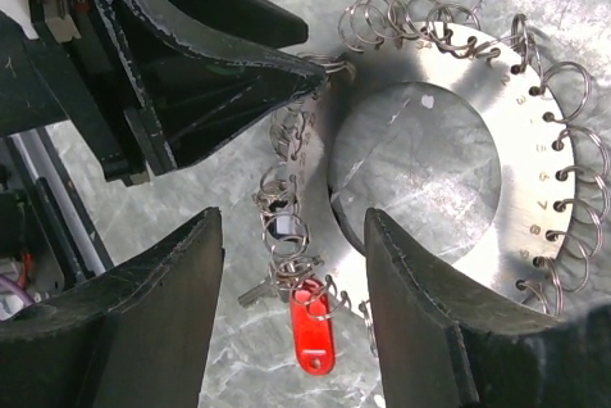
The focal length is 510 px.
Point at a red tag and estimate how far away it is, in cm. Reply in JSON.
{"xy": [313, 332], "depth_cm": 25.9}
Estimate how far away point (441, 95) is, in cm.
22.3
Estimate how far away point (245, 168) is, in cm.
30.0
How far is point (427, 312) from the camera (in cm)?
7.4
